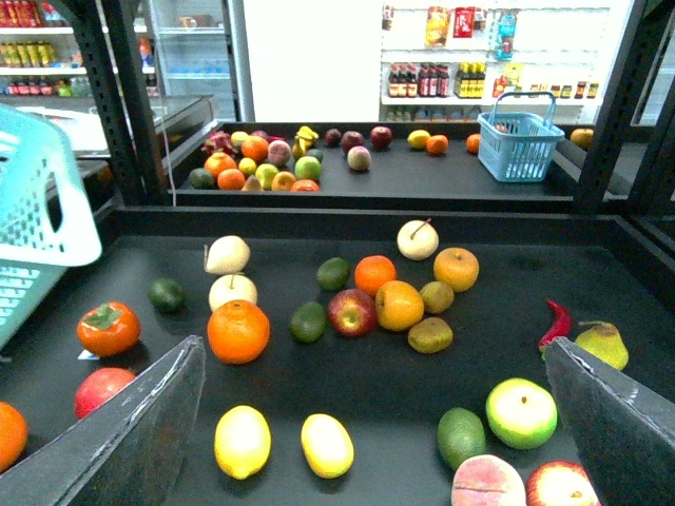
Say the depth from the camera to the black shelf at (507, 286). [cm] 83.0 cm or so.
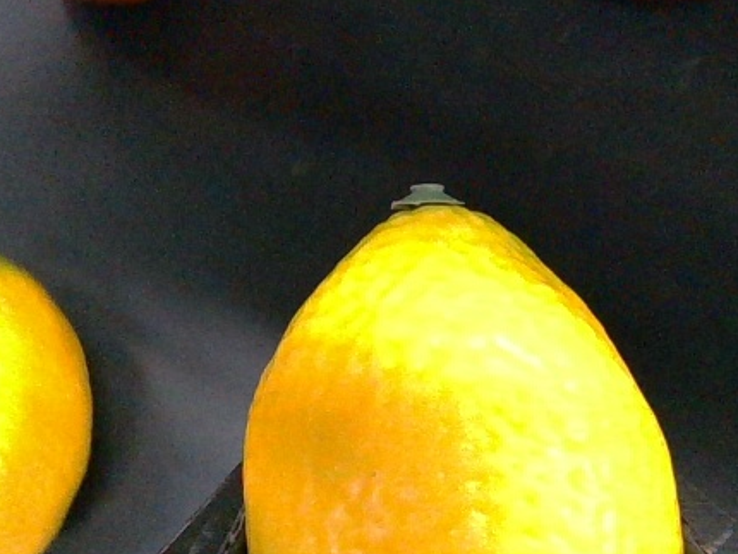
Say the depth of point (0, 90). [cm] 26.7 cm or so.
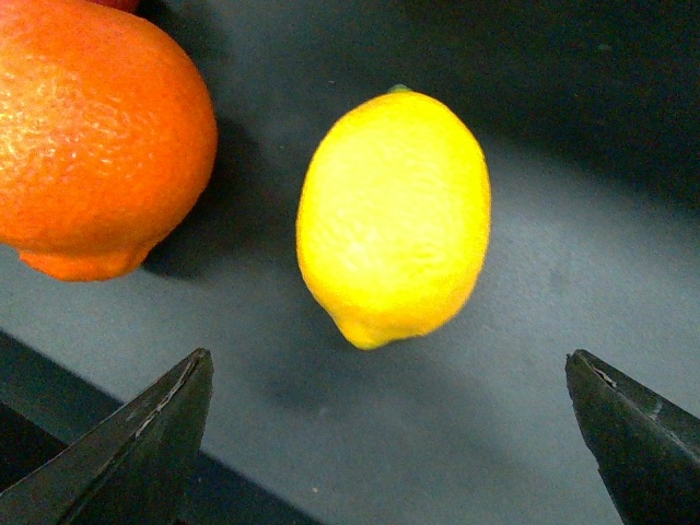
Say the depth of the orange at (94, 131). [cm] 11.3 cm or so.
